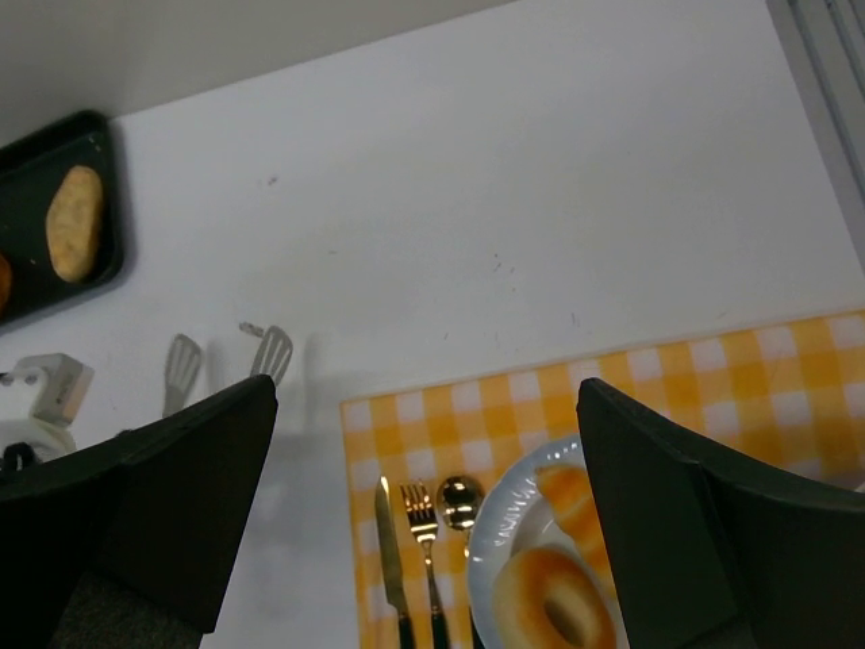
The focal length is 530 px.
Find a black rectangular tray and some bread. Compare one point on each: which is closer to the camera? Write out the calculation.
Black rectangular tray: pixel (37, 161), depth ~ 66.9 cm
Bread: pixel (73, 222), depth ~ 58.5 cm
Comparison: 58.5 < 66.9
Closer: bread
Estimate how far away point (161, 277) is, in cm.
58.6
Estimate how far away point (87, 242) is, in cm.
58.3
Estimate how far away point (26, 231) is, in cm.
64.7
